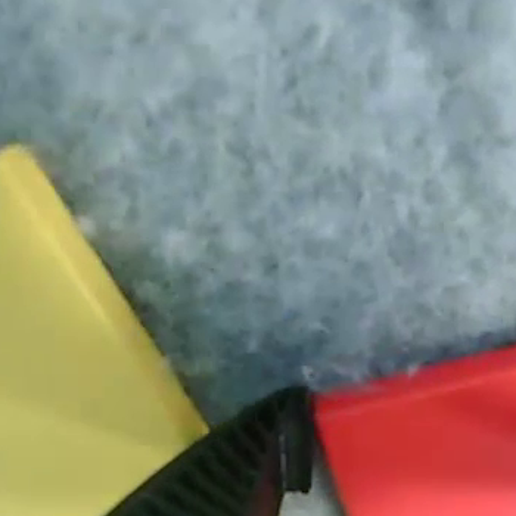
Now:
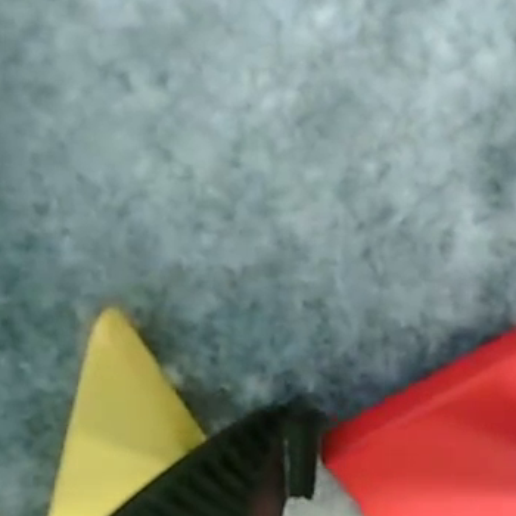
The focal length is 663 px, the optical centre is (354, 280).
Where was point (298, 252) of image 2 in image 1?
[221, 82]
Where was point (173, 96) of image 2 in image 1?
out of view
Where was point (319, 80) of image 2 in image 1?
out of view
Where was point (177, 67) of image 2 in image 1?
out of view
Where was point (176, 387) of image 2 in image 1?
[94, 245]
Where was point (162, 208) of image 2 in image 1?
[70, 28]
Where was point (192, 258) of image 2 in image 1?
[105, 89]
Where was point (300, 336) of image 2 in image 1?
[227, 185]
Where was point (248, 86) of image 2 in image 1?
out of view
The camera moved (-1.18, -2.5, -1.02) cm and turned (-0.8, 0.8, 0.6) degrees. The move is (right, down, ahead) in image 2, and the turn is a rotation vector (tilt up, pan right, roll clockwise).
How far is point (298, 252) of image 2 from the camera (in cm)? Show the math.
Match in image 1: (221, 82)
Lens distortion: small
With the camera's turn undone = (221, 82) rotated by (0.8, -0.8, -0.6) degrees = (209, 73)
Shift in y = 73 - 252 = -179 px
Pixels from centre = 73 - 280 = -207 px
Depth = (focal length * move down - pixels from centre * move ahead) / shift = (663 * (-2.5) - (-207) * (-1.02)) / (-179) = (-1657.5 - 211.14) / (-179) = -1868.64 / (-179) = 10.4 cm
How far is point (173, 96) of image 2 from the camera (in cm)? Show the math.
Match in image 1: out of view, so can't triangulate
Depth by eye ≈ 9.5 cm
